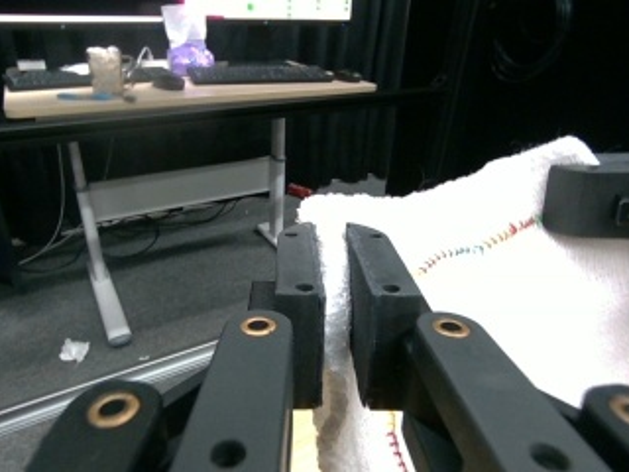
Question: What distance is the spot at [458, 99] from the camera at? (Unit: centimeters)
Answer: Roughly 134.1cm.

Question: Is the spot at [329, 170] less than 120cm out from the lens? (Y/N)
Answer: N

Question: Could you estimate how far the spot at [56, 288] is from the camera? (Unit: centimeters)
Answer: Around 151.1cm.

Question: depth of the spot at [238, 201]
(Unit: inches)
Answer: Roughly 88.0in.

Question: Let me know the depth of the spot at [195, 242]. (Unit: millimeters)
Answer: That's 1846mm.

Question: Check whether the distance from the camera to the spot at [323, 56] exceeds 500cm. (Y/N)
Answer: N

